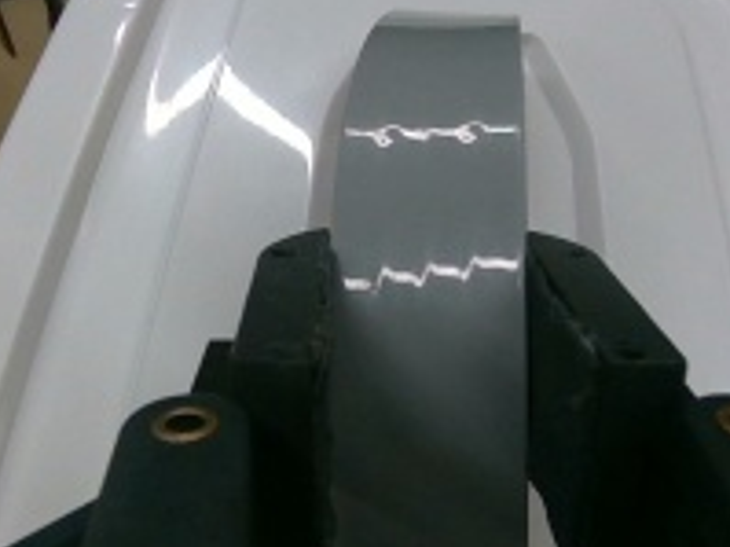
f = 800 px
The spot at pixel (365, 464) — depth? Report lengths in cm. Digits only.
9.6
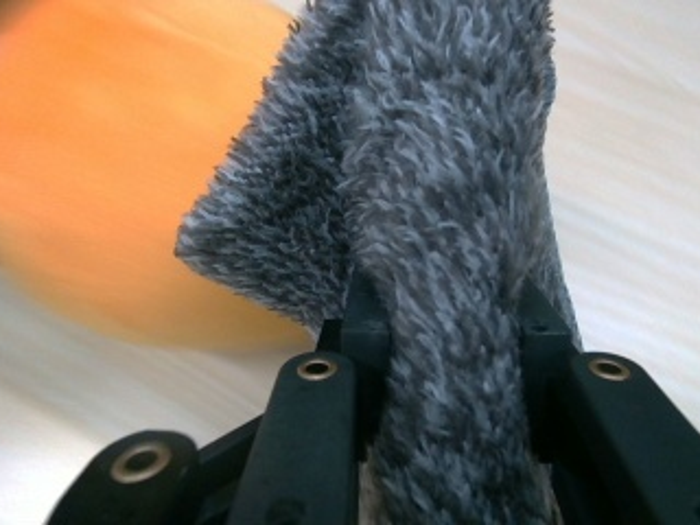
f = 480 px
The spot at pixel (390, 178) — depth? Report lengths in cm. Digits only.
8.3
